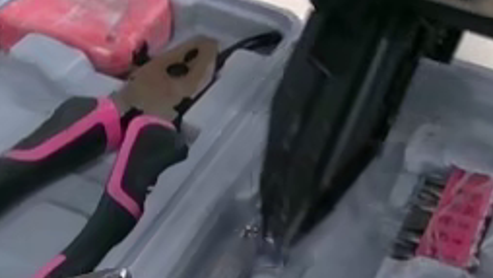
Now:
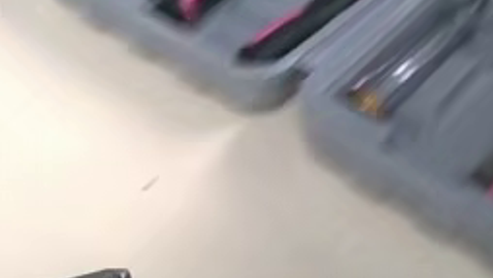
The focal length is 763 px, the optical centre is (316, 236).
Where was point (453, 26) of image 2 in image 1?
[245, 243]
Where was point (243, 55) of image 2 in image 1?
out of view
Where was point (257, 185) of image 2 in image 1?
out of view
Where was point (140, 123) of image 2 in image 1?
out of view
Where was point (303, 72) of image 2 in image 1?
out of view
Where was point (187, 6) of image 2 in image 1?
out of view
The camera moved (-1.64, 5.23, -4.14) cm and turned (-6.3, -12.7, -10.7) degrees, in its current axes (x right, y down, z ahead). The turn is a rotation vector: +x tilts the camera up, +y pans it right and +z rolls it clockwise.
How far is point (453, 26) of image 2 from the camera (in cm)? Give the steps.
Same point in image 1: (245, 243)
Lens distortion: small
Without the rotation = (245, 243) rotated by (6.3, 12.7, 10.7) degrees = (422, 161)
Parallax in y = 161 − 26 = 135 px
Pixels from centre = 161 − 236 = -75 px
Depth = (focal length × move down − pixels from centre × move ahead) / parallax = (763 × 5.23 − (-75) × (-4.14)) / 135 = (3990.49 − 310.5) / 135 = 3679.99 / 135 = 27.3 cm
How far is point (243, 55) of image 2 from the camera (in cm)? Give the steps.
Same point in image 1: out of view, so can't triangulate
Depth ≈ 25.7 cm
